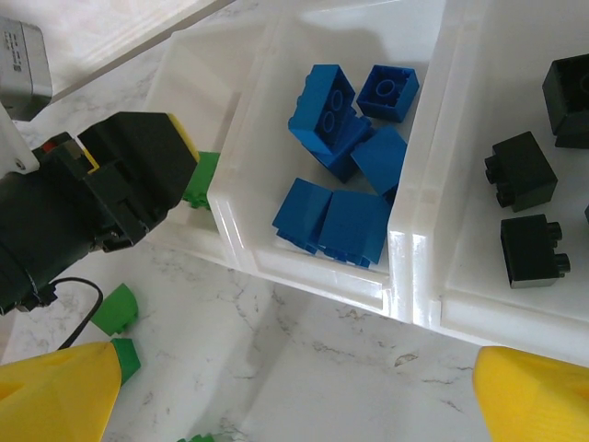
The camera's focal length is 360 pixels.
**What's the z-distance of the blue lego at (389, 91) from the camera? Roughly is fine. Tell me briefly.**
Maybe 10 inches.

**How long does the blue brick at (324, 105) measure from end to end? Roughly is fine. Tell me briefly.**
I make the blue brick at (324, 105) about 2 inches.

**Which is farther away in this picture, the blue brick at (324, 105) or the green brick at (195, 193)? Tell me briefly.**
It would be the green brick.

